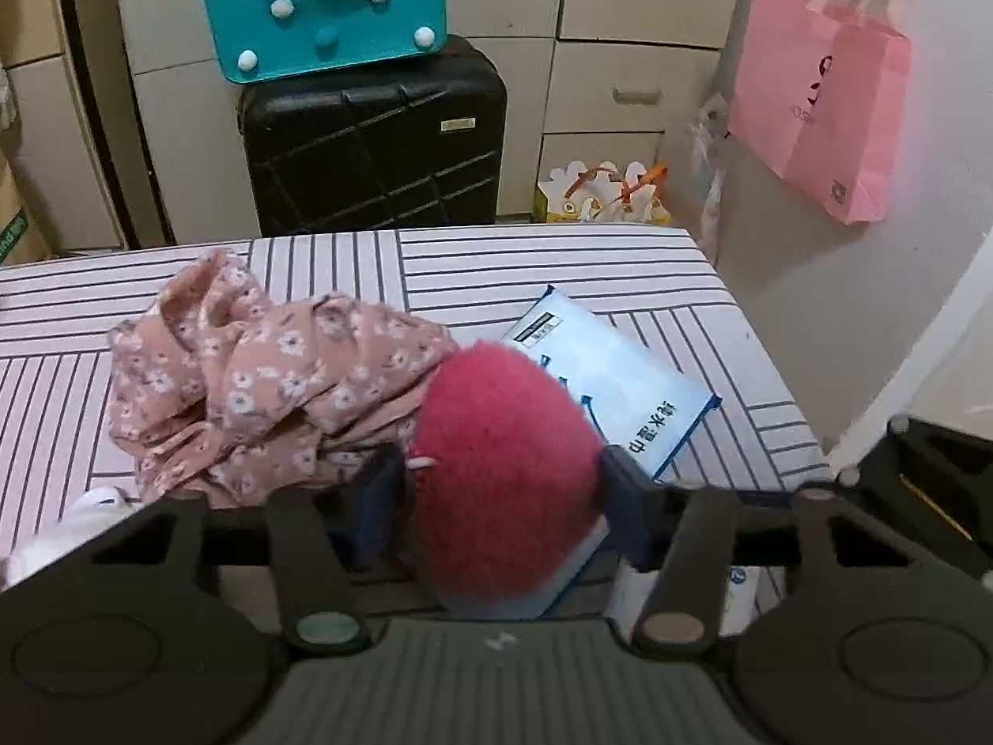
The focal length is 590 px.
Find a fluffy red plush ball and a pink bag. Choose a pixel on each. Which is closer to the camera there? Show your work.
Fluffy red plush ball: pixel (505, 504), depth ≈ 12.9 cm
Pink bag: pixel (821, 79), depth ≈ 65.8 cm
Depths: 12.9 < 65.8
Closer: fluffy red plush ball
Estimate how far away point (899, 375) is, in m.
0.658
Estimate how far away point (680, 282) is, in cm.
26.8
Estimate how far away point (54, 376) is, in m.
0.193
